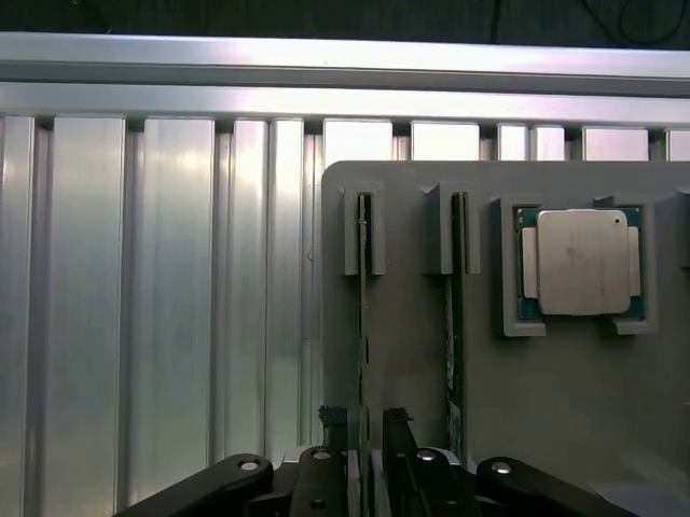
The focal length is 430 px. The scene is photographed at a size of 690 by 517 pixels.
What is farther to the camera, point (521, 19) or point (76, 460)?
point (521, 19)

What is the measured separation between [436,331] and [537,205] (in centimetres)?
6.7

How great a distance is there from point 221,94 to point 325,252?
8.6 centimetres

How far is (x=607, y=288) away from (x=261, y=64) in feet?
0.579

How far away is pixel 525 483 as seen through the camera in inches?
3.72

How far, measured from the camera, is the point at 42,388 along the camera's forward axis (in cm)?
18.3

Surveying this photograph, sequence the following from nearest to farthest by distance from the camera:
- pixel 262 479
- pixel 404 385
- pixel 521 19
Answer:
pixel 262 479 → pixel 404 385 → pixel 521 19

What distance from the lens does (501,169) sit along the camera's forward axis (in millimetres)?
186

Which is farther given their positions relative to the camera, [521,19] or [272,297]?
[521,19]

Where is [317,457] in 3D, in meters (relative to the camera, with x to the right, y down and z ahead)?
(-0.007, 0.049, 0.106)

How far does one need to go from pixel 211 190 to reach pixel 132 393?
9.6cm

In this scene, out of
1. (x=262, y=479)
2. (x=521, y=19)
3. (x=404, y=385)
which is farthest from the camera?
(x=521, y=19)

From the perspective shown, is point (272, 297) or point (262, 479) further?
point (272, 297)

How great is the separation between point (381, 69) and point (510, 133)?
66 mm

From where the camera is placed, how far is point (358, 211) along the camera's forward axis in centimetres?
16.1

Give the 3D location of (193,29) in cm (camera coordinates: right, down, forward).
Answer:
(-36.8, -57.2, 102.7)

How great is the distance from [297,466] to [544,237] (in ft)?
0.424

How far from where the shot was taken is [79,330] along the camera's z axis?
18.4cm

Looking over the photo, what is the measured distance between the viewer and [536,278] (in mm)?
171

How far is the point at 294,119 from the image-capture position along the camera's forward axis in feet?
0.630

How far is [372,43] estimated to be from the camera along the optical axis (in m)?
0.193

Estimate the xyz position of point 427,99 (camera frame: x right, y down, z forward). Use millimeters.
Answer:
(38, -75, 194)

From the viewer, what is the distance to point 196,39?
7.46 inches
